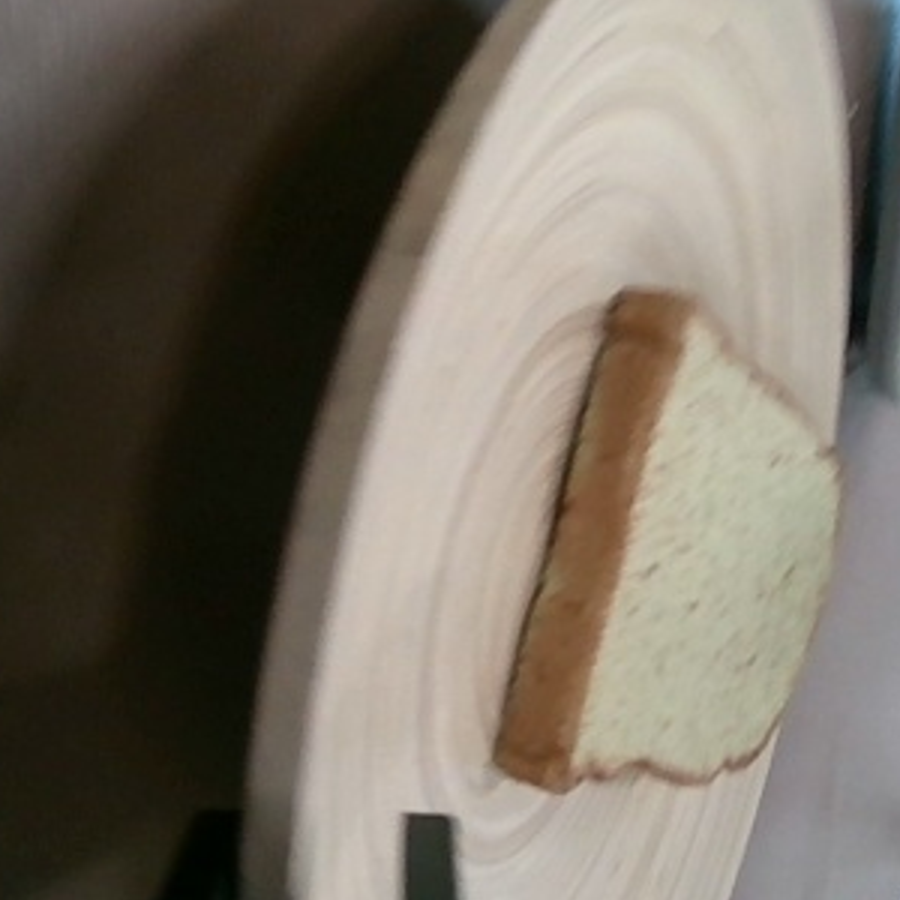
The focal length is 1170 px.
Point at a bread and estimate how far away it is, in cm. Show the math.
Position in the image: (691, 550)
Edges: (632, 768), (742, 359)
Size in the image = sqrt((742 - 632)^2 + (768 - 359)^2) = 424 px
Real size ≈ 10.3 cm
Depth = focal length * real size / size in the image = 1170 * 10.3 / 424 = 28.4 cm
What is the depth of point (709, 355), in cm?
26.2
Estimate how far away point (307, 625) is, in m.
0.136
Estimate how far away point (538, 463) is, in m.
0.244
